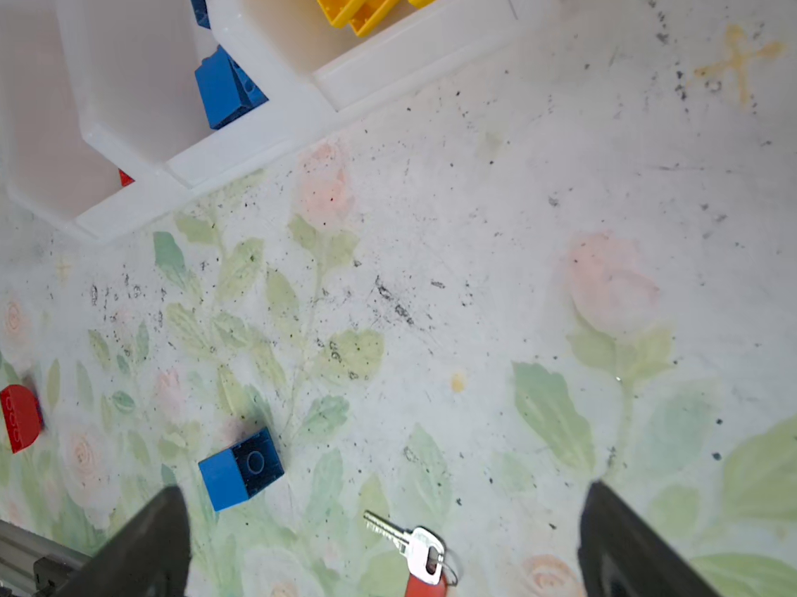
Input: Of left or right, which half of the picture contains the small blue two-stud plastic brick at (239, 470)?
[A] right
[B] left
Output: B
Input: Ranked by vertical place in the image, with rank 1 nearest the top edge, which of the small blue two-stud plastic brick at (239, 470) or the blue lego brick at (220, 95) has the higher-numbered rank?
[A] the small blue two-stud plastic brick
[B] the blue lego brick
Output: A
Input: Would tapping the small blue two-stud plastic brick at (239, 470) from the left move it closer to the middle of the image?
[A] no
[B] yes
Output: B
